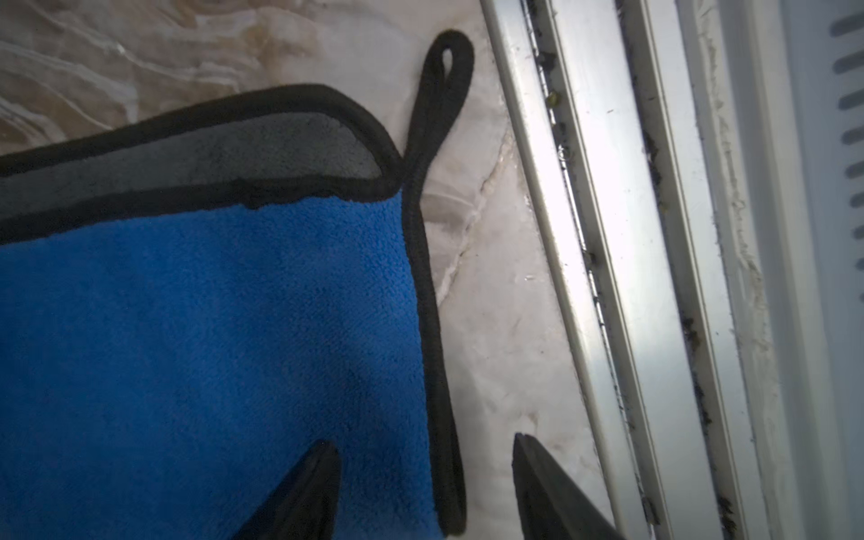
gap between jaw tips and the blue cloth located at (205, 340)? Roughly is fine.
10cm.
